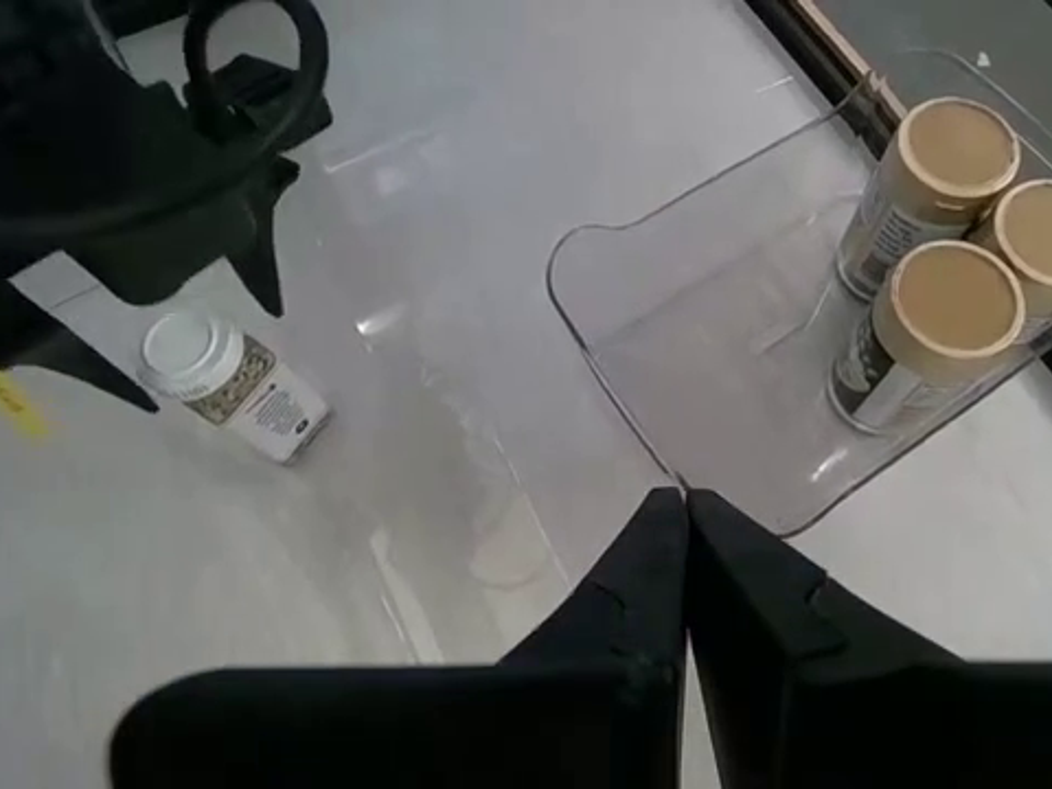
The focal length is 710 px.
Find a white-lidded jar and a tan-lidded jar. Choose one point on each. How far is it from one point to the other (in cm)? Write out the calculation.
White-lidded jar: pixel (211, 369), depth: about 30.9 cm
Tan-lidded jar: pixel (947, 167), depth: about 33.4 cm
Offset across the image: about 34.7 cm
Depth offset = 33.4 - 30.9 = 2.5 cm
Total distance = sqrt(offset across the image^2 + depth offset^2) = sqrt(34.7^2 + 2.5^2) = 34.8 cm
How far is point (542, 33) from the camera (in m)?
0.52
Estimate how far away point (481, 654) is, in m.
0.37
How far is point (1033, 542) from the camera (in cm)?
38.7
